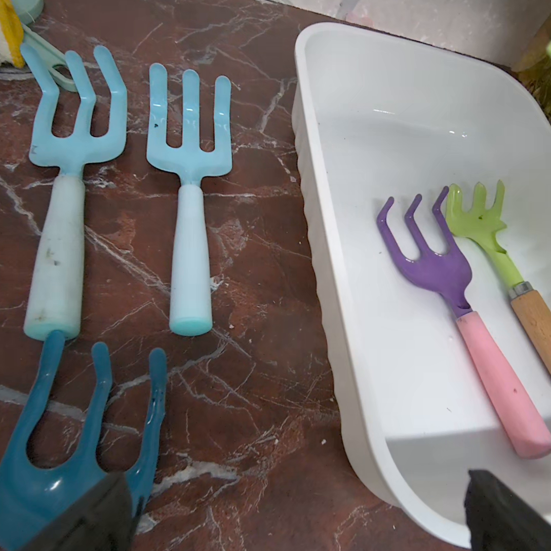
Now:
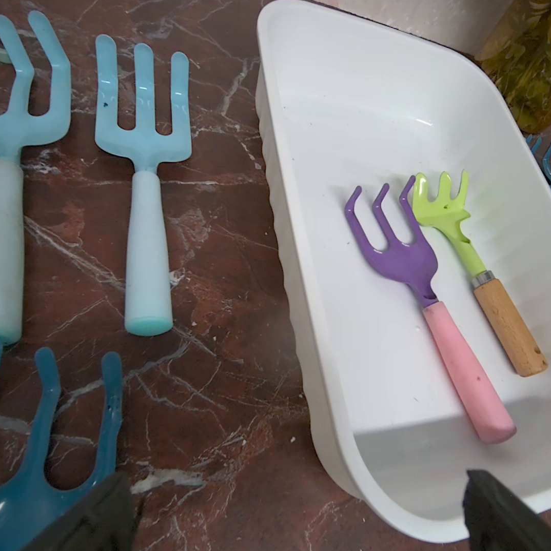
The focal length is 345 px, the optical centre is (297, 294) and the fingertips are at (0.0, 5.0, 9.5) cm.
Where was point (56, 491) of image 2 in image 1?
[105, 474]
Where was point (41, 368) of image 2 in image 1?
[96, 361]
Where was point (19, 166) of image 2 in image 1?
[82, 181]
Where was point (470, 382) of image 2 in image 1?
[505, 394]
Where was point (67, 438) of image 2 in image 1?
[116, 426]
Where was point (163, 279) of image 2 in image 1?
[204, 284]
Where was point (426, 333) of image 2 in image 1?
[460, 343]
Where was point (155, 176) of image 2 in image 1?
[198, 189]
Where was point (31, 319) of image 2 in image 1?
[88, 317]
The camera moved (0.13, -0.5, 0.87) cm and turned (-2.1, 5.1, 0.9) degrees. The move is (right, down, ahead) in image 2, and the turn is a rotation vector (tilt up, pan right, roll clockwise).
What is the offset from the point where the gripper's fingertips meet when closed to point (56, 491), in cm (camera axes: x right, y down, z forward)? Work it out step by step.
In image 1: (105, 474)
Lens distortion: small
Without the rotation = (105, 474) rotated by (2.1, -5.1, -0.9) degrees = (70, 471)
Parallax in y = 471 - 491 = -20 px
Pixels from centre = 471 - 294 = 177 px
Depth = (focal length * move down - pixels from centre * move ahead) / parallax = (345 * (-0.5) - 177 * 0.87) / (-20) = (-172.5 - 153.99) / (-20) = -326.49 / (-20) = 16.3 cm
Right of the camera: about -11.4 cm
Down from the camera: about 8.8 cm
Offset = (right, down, depth) - fingertips = (-11.4, 8.8, 16.3) - (0.0, 5.0, 9.5) = (-11.4, 3.8, 6.8) cm
Between the fingers? no
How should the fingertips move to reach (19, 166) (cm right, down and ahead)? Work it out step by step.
In image 1: (82, 181)
Lens distortion: small, but non-square pixels can throw off triangulation
Depth: about 20.8 cm
Right of the camera: about -16.8 cm
Down from the camera: about -7.2 cm
Offset = (right, down, depth) - fingertips = (-16.8, -7.2, 20.8) - (0.0, 5.0, 9.5) = (-16.8, -12.2, 11.3) cm
Between the fingers? no
